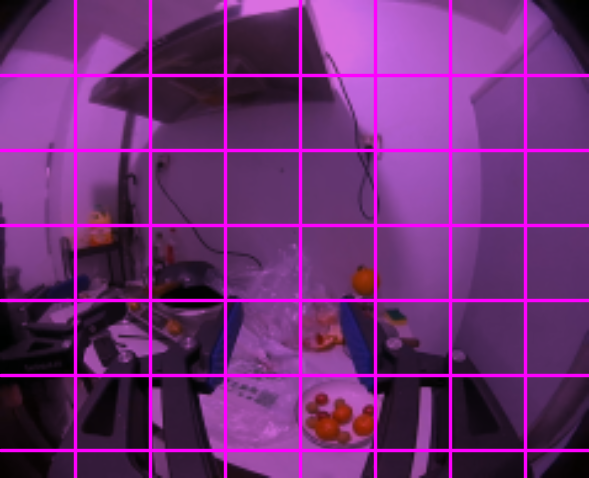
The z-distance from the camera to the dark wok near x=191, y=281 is 73 centimeters.
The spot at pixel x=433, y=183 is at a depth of 70 centimeters.
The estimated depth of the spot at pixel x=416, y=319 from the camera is 78 centimeters.
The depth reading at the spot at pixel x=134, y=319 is 64 centimeters.
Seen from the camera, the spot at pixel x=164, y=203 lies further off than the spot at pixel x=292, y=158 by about 21 centimeters.
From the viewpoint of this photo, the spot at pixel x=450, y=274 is 72 centimeters away.
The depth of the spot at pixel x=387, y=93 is 70 centimeters.
